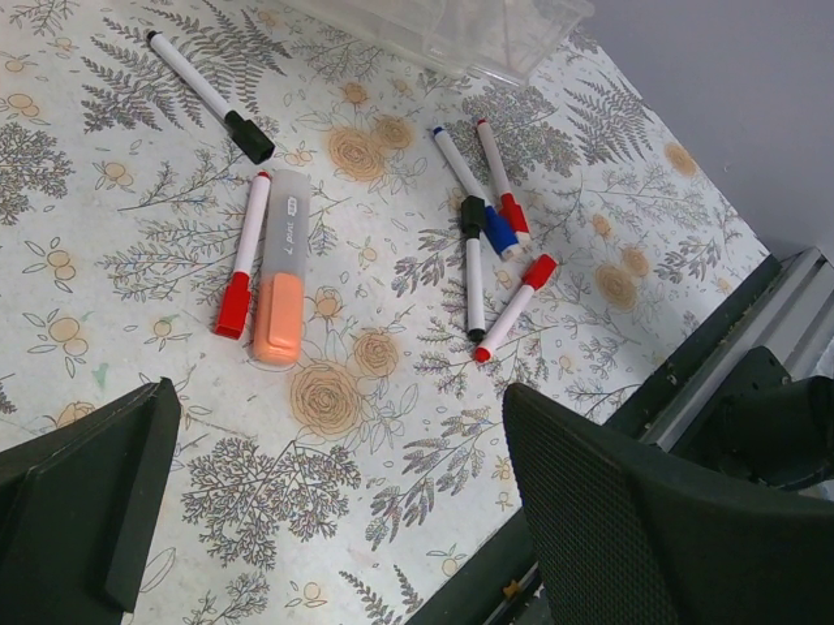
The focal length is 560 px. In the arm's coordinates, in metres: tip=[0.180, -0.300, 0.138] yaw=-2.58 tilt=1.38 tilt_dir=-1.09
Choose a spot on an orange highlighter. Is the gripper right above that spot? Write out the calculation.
Orange highlighter: pixel (279, 319)
Spot straight below the gripper: (227, 480)
Gap right in the picture ≈ 0.014 m
Gap up in the picture ≈ 0.076 m
Picture right, in the arm's axes = (cos(yaw), sin(yaw)) = (cos(-2.58), sin(-2.58)) = (-0.846, -0.533)
Picture up, in the arm's axes = (-sin(yaw), cos(yaw)) = (0.533, -0.846)
Move = gap right · picture right + gap up · picture up = 0.014 · (-0.846, -0.533) + 0.076 · (0.533, -0.846) = (0.029, -0.072) m
Goal = tip + move = (0.180, -0.300) + (0.029, -0.072) = (0.209, -0.372) m
Length of the move = √(0.029² + (-0.072)²) = 0.078 m
Lined up (within 0.02 m)? 0.078 ≥ 0.02, so no
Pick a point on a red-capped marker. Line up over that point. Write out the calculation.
Red-capped marker: pixel (536, 276)
Spot straight below the gripper: (227, 480)
Gap right in the picture ≈ 0.190 m
Gap up in the picture ≈ 0.148 m
Picture right, in the arm's axes = (cos(yaw), sin(yaw)) = (cos(-2.58), sin(-2.58)) = (-0.846, -0.533)
Picture up, in the arm's axes = (-sin(yaw), cos(yaw)) = (0.533, -0.846)
Move = gap right · picture right + gap up · picture up = 0.190 · (-0.846, -0.533) + 0.148 · (0.533, -0.846) = (-0.082, -0.226) m
Goal = tip + move = (0.180, -0.300) + (-0.082, -0.226) = (0.098, -0.526) m
Length of the move = √((-0.082)² + (-0.226)²) = 0.240 m
Lined up before the move (within 0.02 m)? 0.240 ≥ 0.02, so no
